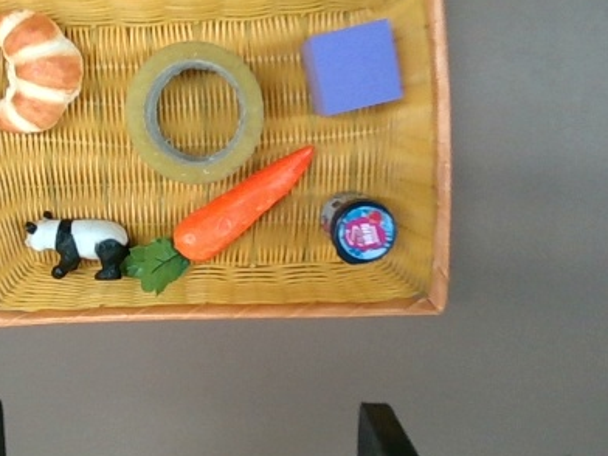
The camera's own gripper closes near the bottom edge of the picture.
image from the wrist: is it up or down to get on the croissant
A) down
B) up
Answer: B) up
What's the sideways correction so the jaws line up with the orange toy carrot at pixel (211, 227) in cm?
Answer: Right: 0.3 cm
What's the horizontal offset of the croissant from the tool tip in this view?
A) right: 12.9 cm
B) left: 12.9 cm
Answer: B) left: 12.9 cm
How far forward must the end effector still travel before its fingertips draw even with the croissant?
A) 16.1 cm
B) 32.5 cm
Answer: B) 32.5 cm
How far does the TCP still need to travel forward to reach the level of the orange toy carrot at pixel (211, 227)?
A) 57.0 cm
B) 35.0 cm
C) 93.0 cm
Answer: B) 35.0 cm
